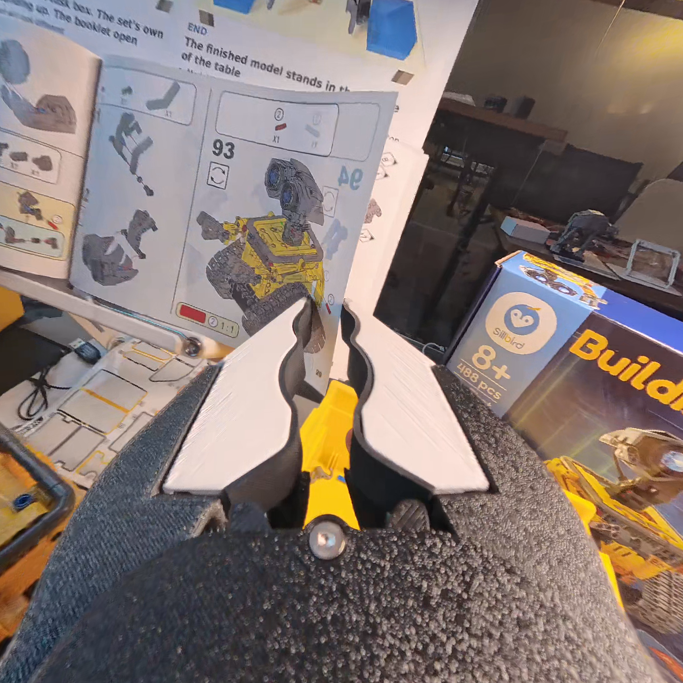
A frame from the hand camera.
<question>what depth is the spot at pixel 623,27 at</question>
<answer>Looks like 228.4 cm.</answer>
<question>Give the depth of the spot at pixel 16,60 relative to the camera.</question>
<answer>Depth: 15.9 cm.</answer>
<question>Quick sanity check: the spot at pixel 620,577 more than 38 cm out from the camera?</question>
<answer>No.</answer>
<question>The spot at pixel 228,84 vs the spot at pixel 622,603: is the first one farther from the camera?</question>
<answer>No.</answer>
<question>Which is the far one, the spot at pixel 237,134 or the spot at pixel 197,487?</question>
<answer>The spot at pixel 237,134 is more distant.</answer>
